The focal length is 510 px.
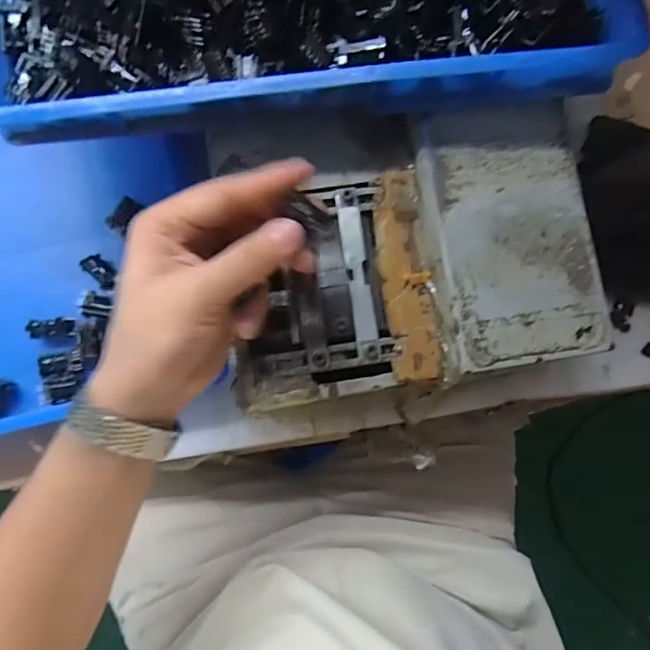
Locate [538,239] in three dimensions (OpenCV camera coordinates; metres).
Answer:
(0.143, -0.057, 0.339)

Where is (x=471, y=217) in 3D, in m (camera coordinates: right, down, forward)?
(0.097, -0.071, 0.338)

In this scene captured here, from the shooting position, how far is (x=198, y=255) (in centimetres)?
26.4

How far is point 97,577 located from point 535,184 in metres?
0.37

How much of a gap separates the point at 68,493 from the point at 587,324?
0.33 meters

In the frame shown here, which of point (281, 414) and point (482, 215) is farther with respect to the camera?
point (281, 414)

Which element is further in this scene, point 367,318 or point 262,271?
point 367,318

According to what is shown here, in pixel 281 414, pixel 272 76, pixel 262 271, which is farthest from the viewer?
pixel 281 414

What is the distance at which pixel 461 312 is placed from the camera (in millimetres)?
330

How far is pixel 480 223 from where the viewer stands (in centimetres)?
33.8

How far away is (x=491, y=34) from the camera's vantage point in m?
0.31

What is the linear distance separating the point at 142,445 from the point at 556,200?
304 mm

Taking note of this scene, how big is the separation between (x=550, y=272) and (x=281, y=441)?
9.48 inches

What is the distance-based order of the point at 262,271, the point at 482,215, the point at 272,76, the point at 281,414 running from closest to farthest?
1. the point at 262,271
2. the point at 272,76
3. the point at 482,215
4. the point at 281,414

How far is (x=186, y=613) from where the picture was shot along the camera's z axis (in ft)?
1.40

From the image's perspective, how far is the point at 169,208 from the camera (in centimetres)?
26.0

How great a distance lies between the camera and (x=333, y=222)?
34.7 cm

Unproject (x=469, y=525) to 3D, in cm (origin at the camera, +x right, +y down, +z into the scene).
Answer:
(14.7, 20.3, 51.5)

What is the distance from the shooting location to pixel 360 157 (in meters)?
0.36

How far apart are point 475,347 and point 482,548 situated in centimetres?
23.1

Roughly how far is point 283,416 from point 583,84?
32.3 centimetres

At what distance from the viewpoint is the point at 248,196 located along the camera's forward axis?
0.26m

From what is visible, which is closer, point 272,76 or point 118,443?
point 118,443
